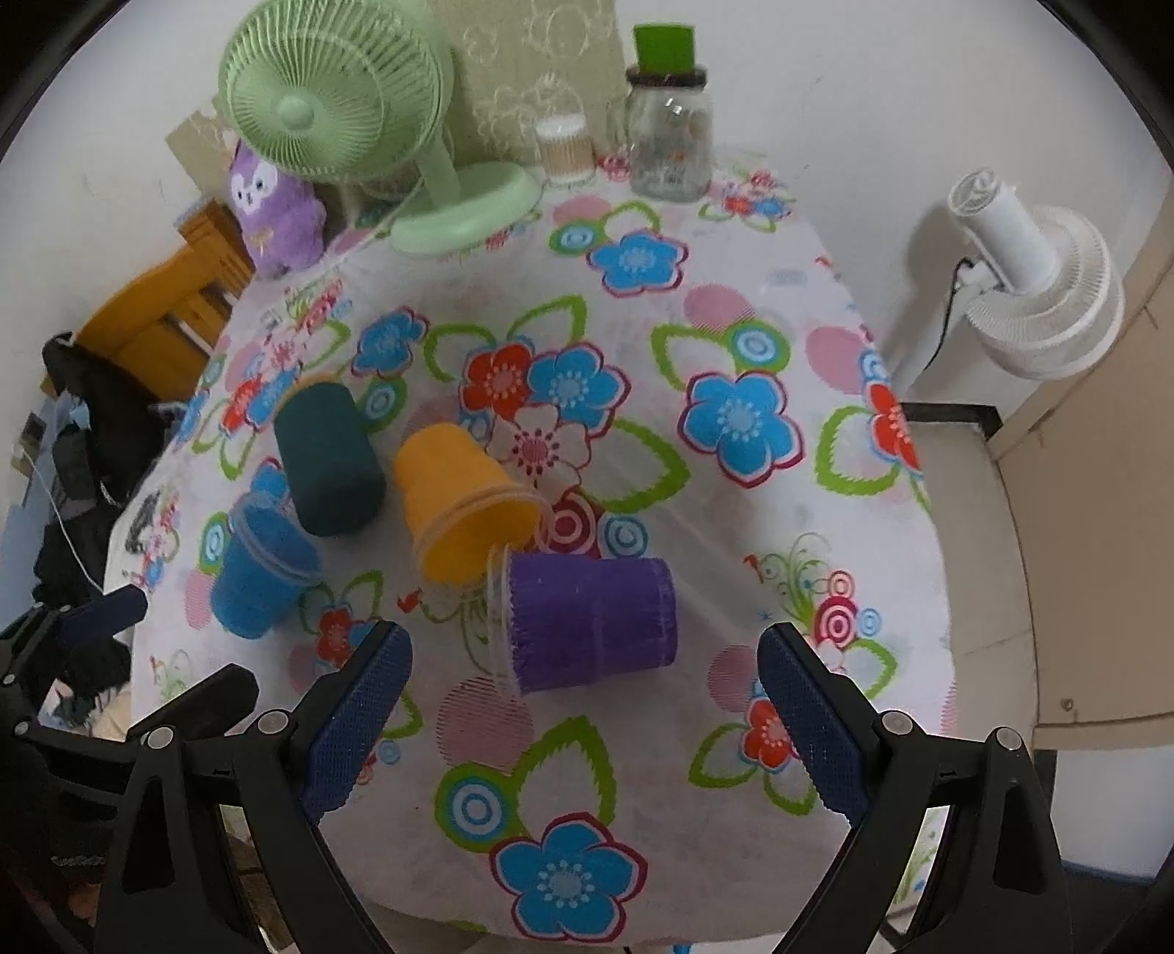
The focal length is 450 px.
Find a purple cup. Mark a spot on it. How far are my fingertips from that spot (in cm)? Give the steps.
Where the fingertips would meet: at (587, 626), depth ≈ 12.9 cm
Purple cup: at (587, 621), depth ≈ 18.1 cm
Ahead = object depth − fingertip depth = 18.1 − 12.9 = 5.2 cm
Right of the fingertips ≈ 0.0 cm
Down from the fingertips ≈ 1.2 cm
Straight-line distance = √(ahead² + right² + down²) = √(5.2² + 0.0² + 1.2²) = 5.3 cm
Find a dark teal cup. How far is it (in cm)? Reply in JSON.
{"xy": [326, 458], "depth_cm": 25.1}
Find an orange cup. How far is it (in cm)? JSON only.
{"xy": [461, 505], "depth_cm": 19.7}
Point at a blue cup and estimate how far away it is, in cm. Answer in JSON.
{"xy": [261, 577], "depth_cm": 22.0}
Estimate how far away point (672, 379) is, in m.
0.29
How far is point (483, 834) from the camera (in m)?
0.20
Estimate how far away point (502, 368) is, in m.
0.32
